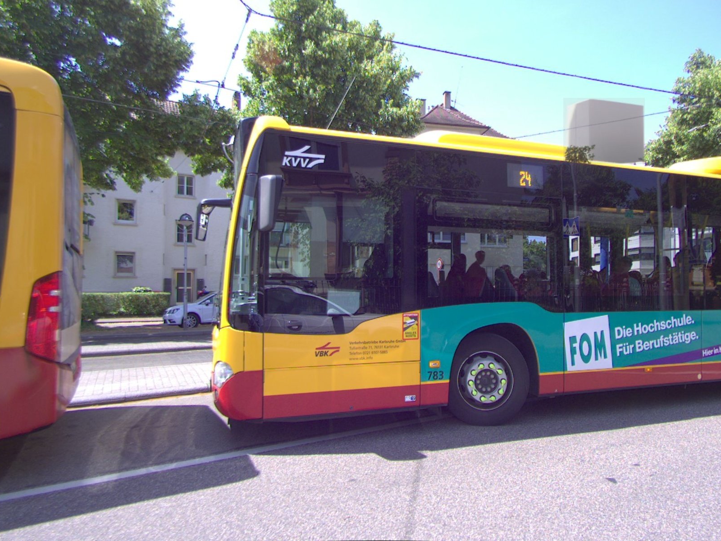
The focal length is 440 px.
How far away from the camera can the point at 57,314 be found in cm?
366

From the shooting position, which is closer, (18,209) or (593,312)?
(18,209)

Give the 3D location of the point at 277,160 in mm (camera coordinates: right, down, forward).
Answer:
(-722, -927, 3927)

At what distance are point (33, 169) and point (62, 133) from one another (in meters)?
0.78

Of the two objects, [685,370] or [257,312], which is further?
[685,370]

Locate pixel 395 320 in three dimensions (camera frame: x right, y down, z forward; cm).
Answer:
(33, 46, 417)

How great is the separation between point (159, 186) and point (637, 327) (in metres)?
27.5

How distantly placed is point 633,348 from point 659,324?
47 cm

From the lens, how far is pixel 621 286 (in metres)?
5.16

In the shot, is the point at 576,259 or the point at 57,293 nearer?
the point at 57,293

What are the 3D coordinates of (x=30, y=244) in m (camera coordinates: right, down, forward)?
(-2.38, -0.18, 3.32)

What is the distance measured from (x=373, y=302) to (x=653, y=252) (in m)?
5.67

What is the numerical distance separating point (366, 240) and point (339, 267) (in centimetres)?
37

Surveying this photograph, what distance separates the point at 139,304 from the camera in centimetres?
2297

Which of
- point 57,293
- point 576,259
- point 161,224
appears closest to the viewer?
point 57,293

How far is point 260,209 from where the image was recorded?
365 centimetres

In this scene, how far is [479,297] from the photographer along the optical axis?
4473 mm

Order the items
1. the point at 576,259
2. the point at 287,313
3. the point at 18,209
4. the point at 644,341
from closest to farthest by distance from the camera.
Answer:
the point at 18,209 → the point at 287,313 → the point at 644,341 → the point at 576,259

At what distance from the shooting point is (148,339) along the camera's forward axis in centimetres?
1259

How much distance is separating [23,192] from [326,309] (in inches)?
94.3

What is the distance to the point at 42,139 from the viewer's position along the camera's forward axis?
3374 millimetres

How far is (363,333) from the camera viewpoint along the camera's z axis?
4.12 metres

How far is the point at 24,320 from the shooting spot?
3.32 m
